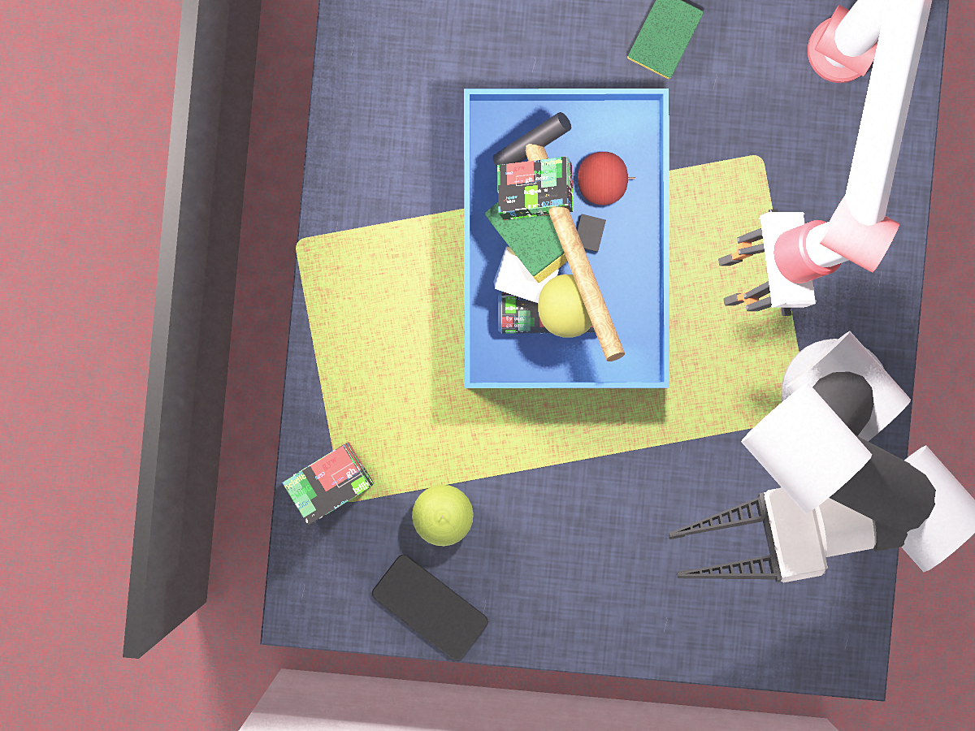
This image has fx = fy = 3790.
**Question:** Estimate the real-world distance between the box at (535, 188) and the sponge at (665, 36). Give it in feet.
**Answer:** 0.9 ft

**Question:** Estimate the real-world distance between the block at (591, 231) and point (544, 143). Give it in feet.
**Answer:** 0.5 ft

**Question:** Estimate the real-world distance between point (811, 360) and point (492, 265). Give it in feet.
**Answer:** 1.4 ft

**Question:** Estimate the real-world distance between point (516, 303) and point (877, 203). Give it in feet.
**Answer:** 2.2 ft

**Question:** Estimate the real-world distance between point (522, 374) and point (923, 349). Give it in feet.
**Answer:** 3.5 ft

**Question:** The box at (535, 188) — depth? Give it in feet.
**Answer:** 15.7 ft

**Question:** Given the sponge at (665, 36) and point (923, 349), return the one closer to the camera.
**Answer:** the sponge at (665, 36)

